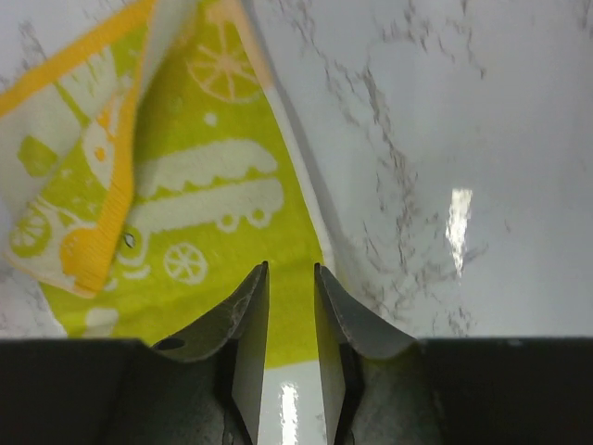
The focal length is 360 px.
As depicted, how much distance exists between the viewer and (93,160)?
23.1 cm

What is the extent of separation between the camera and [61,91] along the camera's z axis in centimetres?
24.3

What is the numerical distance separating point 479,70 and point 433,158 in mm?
45

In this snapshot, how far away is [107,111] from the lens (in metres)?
0.215

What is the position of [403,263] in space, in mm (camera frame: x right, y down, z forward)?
(62, 23, 205)

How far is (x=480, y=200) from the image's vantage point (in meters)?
0.185

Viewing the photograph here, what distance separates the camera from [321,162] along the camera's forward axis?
205 mm

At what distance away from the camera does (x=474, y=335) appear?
0.204 m

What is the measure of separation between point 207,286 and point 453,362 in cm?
22.1

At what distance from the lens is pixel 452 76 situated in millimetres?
175

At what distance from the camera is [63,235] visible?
250 mm

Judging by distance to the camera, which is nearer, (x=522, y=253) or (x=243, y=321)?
(x=243, y=321)

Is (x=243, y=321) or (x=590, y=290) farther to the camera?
(x=590, y=290)

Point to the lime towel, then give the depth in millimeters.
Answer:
(212,186), 226 millimeters

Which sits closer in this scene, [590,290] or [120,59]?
[590,290]

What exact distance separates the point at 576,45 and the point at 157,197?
23.7cm

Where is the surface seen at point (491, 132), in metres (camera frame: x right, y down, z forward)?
(0.096, -0.045, 0.176)

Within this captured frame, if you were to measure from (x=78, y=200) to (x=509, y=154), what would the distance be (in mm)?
259
